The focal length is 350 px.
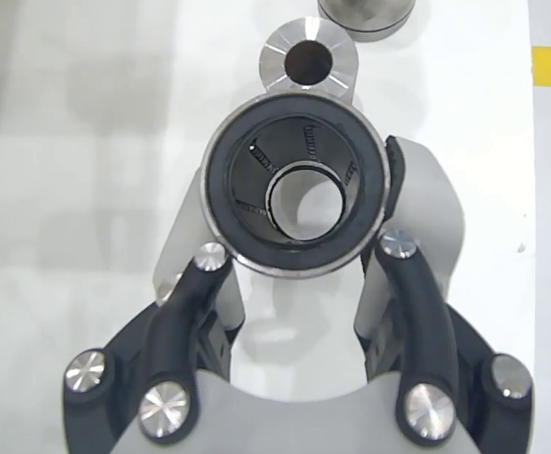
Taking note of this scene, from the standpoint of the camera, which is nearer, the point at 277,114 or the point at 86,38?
the point at 277,114

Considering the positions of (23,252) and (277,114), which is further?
(23,252)

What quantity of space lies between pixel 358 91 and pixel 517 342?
142 mm

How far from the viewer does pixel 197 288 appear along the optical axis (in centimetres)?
8.7

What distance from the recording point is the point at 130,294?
0.633 ft

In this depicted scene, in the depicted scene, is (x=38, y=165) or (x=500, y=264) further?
(x=38, y=165)

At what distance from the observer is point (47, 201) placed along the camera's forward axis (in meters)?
0.200

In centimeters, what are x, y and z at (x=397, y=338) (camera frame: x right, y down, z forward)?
(2.6, 2.4, 7.8)

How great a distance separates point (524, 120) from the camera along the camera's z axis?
0.502ft

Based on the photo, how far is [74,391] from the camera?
3.04 inches

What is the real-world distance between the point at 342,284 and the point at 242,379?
0.217 ft

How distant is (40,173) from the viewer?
0.201 meters

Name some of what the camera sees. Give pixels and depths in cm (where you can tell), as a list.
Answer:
- small metal bushing (309, 59): 12.5 cm
- metal linear bearing (294, 184)

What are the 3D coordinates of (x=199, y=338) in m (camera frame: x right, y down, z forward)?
(-0.017, 0.024, 0.082)

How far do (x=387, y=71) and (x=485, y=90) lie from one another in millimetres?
50

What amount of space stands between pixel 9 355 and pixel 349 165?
212mm

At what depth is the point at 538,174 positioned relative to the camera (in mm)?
678

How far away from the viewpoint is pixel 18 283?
8.03 inches
